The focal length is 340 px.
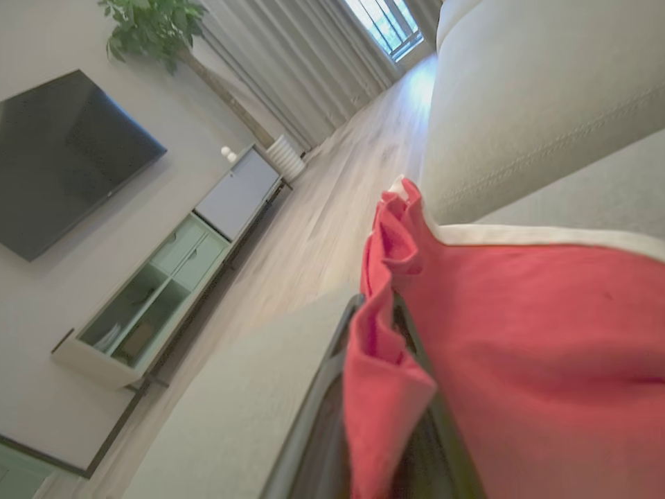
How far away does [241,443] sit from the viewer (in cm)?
30.3

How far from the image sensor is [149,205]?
2.51m

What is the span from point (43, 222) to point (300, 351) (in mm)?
2216

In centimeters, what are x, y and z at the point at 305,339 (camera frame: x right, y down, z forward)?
(-2.8, 9.6, 35.9)

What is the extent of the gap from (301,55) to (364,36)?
63.7 cm

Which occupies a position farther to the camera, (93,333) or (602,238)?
(93,333)

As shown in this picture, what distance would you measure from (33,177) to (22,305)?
70.9cm

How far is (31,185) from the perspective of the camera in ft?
6.55

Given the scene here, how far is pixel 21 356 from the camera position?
171.4 centimetres

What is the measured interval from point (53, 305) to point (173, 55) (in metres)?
2.25

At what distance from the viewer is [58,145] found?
218.7 centimetres

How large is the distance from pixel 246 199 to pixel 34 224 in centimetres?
121.2

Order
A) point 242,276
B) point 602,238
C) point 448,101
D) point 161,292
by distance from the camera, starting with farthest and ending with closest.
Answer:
point 242,276
point 161,292
point 448,101
point 602,238

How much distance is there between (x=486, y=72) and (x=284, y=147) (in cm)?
291.1

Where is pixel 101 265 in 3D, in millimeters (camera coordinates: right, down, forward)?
(-1348, 101, 2136)

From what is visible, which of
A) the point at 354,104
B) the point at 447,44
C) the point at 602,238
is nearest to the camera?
the point at 602,238

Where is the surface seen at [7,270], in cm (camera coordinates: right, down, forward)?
(-162.8, 10.9, 183.3)

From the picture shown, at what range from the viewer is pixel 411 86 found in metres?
2.72

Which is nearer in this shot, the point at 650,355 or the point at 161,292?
the point at 650,355

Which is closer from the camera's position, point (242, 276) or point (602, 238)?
point (602, 238)

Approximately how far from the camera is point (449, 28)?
1.39 m

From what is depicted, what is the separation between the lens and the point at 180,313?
78.67 inches

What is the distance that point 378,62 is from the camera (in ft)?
10.89
